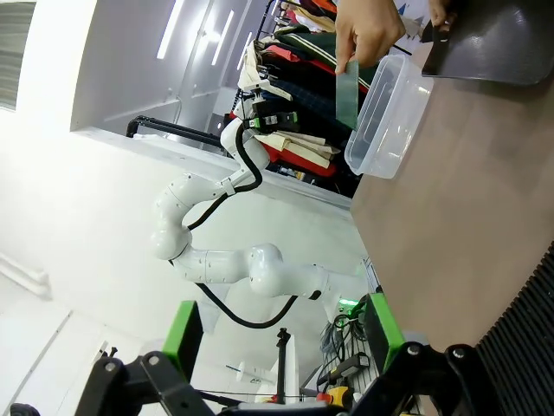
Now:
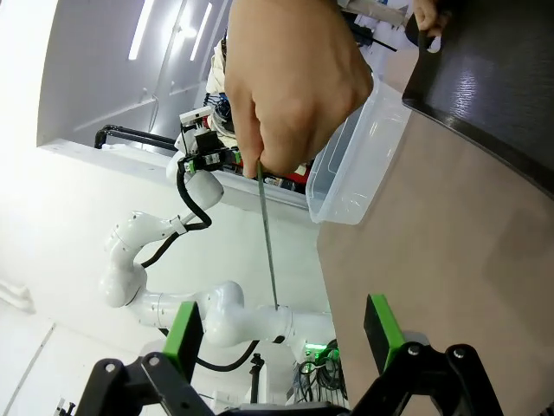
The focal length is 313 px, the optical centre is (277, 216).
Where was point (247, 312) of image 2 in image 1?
[288, 267]
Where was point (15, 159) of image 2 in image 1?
[46, 144]
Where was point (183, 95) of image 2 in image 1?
[205, 99]
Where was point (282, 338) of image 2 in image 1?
[319, 293]
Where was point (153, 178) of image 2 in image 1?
[185, 166]
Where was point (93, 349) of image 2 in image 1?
[109, 337]
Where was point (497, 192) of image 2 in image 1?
[499, 123]
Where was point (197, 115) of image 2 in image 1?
[258, 86]
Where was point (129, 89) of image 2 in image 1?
[156, 87]
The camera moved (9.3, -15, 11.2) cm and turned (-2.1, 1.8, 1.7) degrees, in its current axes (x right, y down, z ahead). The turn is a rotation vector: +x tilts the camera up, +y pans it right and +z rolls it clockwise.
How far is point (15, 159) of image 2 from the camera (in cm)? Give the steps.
Same point in image 1: (46, 144)
Lens distortion: too large to triangulate
Estimated depth ~ 168.6 cm
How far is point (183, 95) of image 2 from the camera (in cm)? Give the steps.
Same point in image 1: (205, 99)
Lens distortion: too large to triangulate
Estimated depth ~ 510.3 cm
